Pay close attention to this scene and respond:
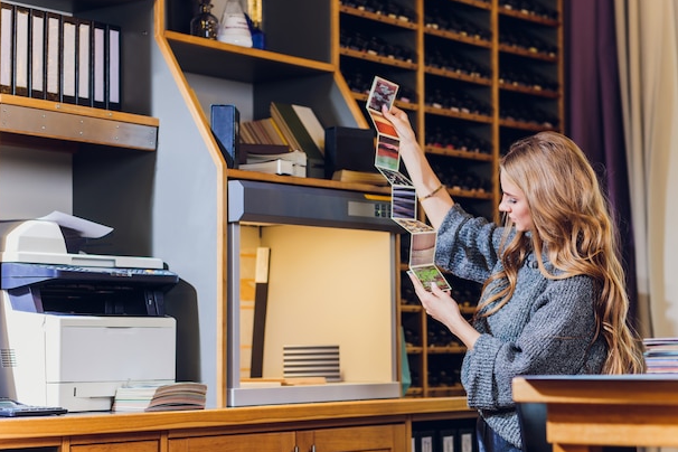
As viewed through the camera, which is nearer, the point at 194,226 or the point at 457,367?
the point at 194,226

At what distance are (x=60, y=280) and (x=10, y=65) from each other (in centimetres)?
65

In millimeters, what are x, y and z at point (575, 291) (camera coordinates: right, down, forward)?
(560, 155, 2629)

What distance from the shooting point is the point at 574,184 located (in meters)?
2.71

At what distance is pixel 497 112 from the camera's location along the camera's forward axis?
452 centimetres

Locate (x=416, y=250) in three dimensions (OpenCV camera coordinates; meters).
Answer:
(0.22, 0.07, 3.08)

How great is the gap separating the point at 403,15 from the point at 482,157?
0.66 meters

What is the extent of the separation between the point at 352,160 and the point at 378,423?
2.79 ft

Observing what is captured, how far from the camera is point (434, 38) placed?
14.7ft

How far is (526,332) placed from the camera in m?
2.65

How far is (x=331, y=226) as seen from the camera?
3.44m

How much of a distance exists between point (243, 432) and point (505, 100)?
229cm

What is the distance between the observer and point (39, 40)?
3204 mm

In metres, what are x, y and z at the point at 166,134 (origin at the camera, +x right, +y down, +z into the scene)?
(-0.52, -0.27, 3.34)

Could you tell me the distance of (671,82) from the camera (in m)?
4.67

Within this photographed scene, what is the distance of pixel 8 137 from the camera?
3295 mm

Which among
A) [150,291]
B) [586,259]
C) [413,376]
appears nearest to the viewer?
[586,259]

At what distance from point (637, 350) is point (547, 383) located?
117cm

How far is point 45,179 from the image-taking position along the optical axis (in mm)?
3539

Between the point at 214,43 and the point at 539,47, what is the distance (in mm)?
1806

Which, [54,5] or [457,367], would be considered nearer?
[54,5]

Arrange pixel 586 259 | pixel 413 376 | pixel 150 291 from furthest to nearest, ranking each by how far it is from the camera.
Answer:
1. pixel 413 376
2. pixel 150 291
3. pixel 586 259

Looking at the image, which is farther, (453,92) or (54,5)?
(453,92)
